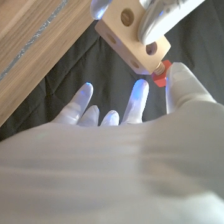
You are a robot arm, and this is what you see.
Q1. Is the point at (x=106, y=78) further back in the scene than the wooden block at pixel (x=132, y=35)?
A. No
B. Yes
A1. B. Yes

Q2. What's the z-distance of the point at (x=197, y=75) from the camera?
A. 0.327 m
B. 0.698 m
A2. B. 0.698 m

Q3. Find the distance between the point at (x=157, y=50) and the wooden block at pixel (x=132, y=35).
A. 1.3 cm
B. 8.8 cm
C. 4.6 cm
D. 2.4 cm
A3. D. 2.4 cm

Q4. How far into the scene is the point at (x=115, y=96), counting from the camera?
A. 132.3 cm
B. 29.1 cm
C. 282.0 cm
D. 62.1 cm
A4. D. 62.1 cm

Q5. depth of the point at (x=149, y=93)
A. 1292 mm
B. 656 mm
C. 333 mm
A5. B. 656 mm

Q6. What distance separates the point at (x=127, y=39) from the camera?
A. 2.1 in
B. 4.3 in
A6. B. 4.3 in

